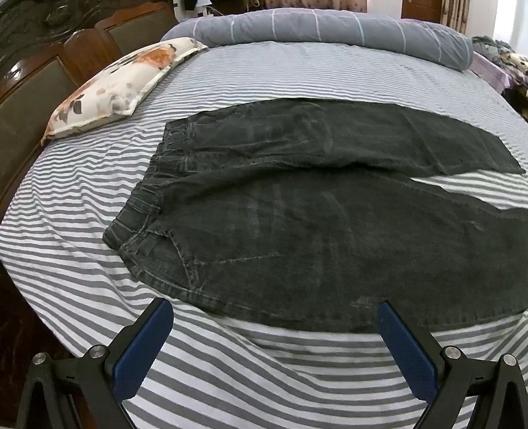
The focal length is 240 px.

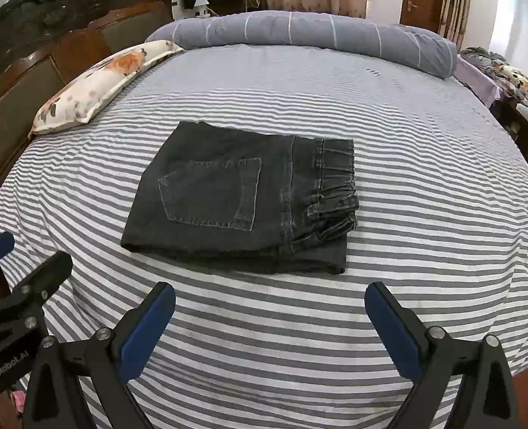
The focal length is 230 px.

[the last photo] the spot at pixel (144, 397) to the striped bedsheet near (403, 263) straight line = 0.34 metres
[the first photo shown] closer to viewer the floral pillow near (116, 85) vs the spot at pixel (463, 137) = the spot at pixel (463, 137)
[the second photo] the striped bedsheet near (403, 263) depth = 0.25 metres
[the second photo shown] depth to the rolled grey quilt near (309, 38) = 0.77 metres
